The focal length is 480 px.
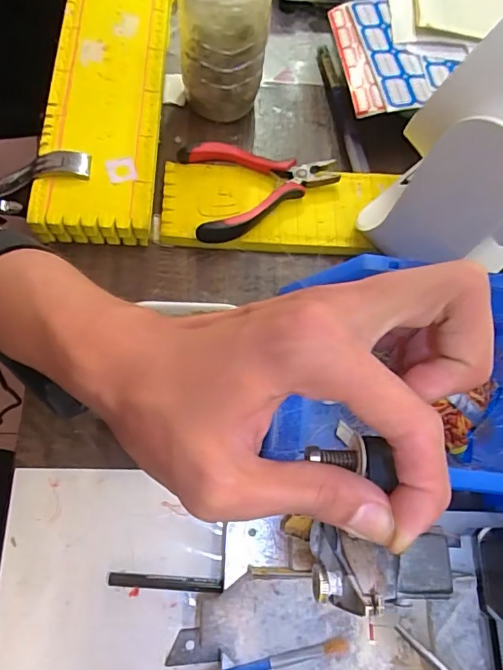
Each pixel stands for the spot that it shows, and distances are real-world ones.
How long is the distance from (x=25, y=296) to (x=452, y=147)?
0.205 m

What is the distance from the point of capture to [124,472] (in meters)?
0.285

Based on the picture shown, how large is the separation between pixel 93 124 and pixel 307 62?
7.71 inches

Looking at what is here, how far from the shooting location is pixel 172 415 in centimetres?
14.7

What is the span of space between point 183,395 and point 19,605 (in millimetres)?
200

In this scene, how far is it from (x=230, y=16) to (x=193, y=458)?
11.67 inches

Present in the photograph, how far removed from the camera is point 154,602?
26.1 centimetres

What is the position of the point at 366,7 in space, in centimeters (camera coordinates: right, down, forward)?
(9.0, -25.7, 40.6)

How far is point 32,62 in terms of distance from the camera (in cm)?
60.1

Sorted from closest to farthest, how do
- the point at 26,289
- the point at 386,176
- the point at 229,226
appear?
the point at 26,289 < the point at 229,226 < the point at 386,176

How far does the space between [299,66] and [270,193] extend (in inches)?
5.94

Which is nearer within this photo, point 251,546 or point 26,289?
point 26,289

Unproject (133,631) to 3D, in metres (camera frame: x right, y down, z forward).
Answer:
(-0.066, 0.166, 0.256)

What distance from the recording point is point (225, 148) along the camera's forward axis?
359mm

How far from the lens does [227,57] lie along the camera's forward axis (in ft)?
1.139

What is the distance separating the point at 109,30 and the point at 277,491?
398mm

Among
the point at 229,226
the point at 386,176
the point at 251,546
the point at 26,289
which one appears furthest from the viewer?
the point at 386,176

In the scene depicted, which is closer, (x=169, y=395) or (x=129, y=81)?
(x=169, y=395)

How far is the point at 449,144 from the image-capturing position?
24.0 cm

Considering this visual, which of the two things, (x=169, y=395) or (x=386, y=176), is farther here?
(x=386, y=176)

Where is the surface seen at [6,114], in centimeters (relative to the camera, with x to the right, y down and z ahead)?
(-33.9, -30.0, 68.2)

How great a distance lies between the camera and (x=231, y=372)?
143 millimetres

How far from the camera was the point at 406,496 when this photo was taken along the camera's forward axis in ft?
0.475
